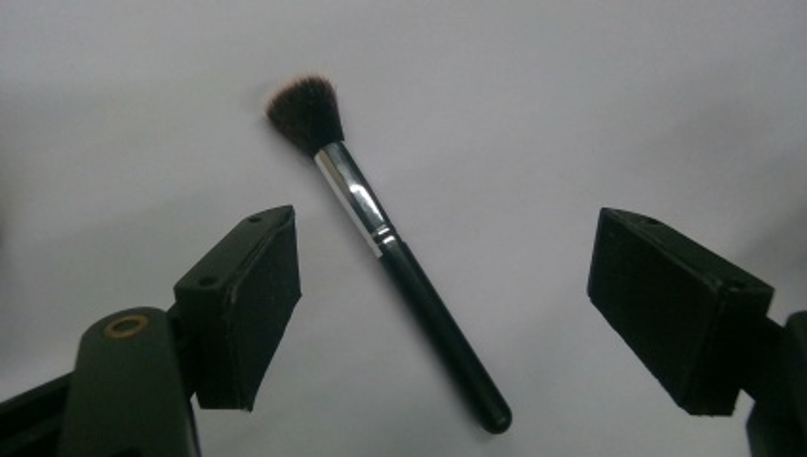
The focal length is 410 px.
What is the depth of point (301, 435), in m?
0.14
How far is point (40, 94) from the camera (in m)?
0.15
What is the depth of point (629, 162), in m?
0.21
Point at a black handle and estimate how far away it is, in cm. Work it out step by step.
Location: (472, 377)
Edge pixels: (387, 243), (503, 428)
Span in the image = sqrt((503 - 387)^2 + (428 - 243)^2) = 218 px
Actual span ≈ 7.6 cm
Distance = focal length * actual span / span in the image = 410 * 7.6 / 218 = 14.3 cm
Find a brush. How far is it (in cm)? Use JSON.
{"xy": [303, 109], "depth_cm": 15.8}
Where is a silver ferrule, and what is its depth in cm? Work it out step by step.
Location: (339, 170)
Edge pixels: (326, 148), (386, 242)
Span in the image = sqrt((386 - 326)^2 + (242 - 148)^2) = 112 px
Actual span ≈ 4.4 cm
Distance = focal length * actual span / span in the image = 410 * 4.4 / 112 = 16.1 cm
